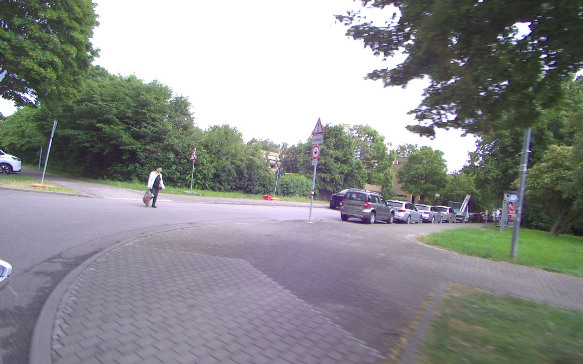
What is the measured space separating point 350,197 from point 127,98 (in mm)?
18254

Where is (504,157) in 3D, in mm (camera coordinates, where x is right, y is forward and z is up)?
(26620, 37700, 3983)

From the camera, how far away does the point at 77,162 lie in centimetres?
2533

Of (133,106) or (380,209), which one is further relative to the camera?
(133,106)

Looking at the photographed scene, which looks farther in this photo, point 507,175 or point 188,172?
point 507,175

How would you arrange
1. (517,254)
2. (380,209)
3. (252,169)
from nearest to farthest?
(517,254)
(380,209)
(252,169)

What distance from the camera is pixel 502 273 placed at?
6.36m

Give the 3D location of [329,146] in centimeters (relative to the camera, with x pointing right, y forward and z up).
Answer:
(458, 3691, 517)

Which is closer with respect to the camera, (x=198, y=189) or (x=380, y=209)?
(x=380, y=209)

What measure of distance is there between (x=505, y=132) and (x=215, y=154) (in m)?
20.6

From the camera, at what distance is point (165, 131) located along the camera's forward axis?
68.5 feet

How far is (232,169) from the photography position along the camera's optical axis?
24730 millimetres

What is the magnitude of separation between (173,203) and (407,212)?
13.9 meters

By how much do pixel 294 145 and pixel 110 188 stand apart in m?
61.8

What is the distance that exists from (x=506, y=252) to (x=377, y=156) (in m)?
61.3

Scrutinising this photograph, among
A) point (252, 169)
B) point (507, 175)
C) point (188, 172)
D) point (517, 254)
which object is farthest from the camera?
point (507, 175)

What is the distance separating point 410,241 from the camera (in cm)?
926

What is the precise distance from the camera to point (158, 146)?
21024 mm

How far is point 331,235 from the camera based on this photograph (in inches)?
371

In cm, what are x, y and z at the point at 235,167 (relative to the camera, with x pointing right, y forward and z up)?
(-480, 2495, 182)

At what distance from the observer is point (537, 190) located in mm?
24647

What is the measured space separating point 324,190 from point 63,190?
28.5 m

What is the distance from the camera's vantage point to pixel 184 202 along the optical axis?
15467 mm
